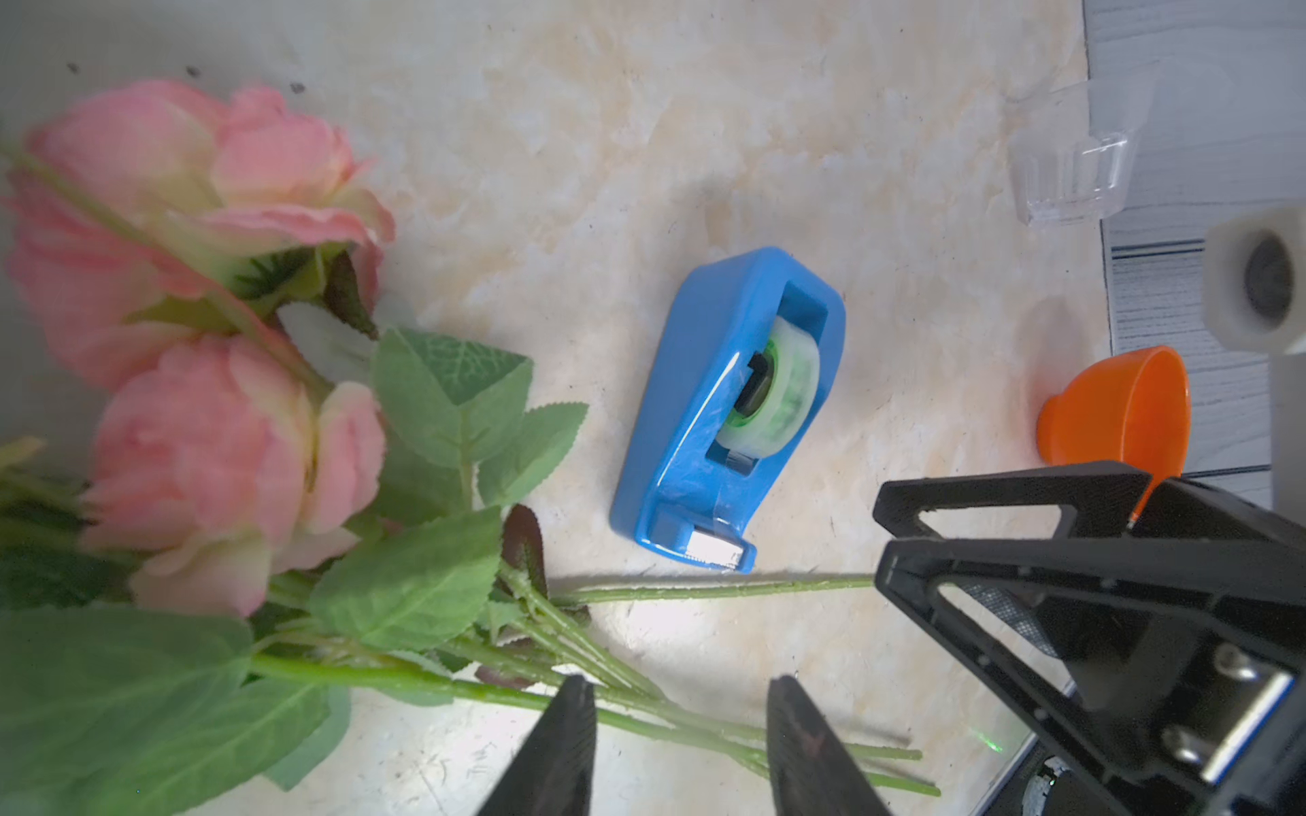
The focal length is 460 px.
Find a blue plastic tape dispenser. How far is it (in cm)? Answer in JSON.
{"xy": [750, 349], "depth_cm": 16.0}
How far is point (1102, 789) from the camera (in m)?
0.104
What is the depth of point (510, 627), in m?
0.162
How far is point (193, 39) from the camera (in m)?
0.122
